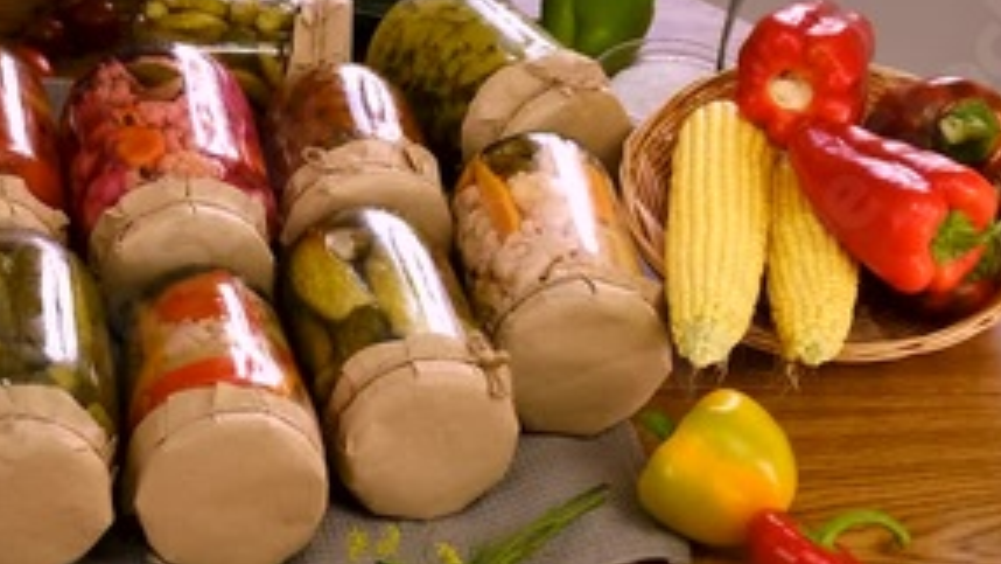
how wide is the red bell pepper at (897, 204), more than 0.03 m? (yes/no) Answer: yes
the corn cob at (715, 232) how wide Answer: 0.05 m
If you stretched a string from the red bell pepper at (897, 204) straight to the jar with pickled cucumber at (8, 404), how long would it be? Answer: 0.48 m
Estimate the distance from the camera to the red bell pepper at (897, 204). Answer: 1.71 m
